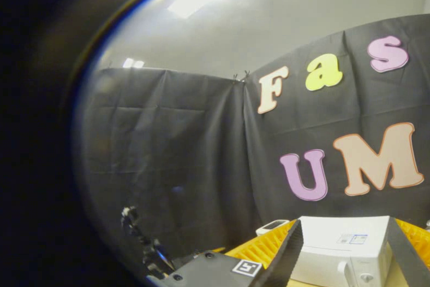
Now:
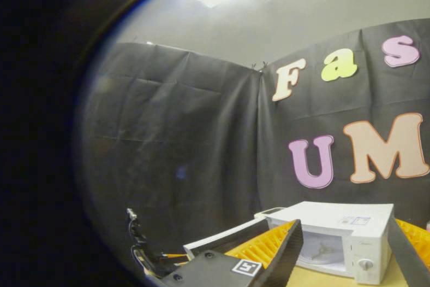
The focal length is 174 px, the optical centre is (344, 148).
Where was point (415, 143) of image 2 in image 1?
[408, 153]
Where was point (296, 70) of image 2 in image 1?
[279, 79]
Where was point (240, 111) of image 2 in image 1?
[227, 128]
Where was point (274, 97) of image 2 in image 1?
[260, 109]
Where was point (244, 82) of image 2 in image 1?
[227, 96]
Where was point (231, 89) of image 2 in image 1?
[215, 106]
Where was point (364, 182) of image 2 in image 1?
[359, 194]
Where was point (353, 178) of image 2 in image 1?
[347, 191]
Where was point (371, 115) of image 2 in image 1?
[361, 126]
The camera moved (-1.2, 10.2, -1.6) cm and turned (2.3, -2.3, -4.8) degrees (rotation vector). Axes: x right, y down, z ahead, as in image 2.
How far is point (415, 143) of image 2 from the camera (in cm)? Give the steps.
Same point in image 1: (408, 153)
Lens distortion: too large to triangulate
Estimated depth ≈ 70.8 cm
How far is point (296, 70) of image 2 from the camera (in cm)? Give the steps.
Same point in image 1: (279, 79)
Lens distortion: too large to triangulate
Estimated depth ≈ 102.0 cm
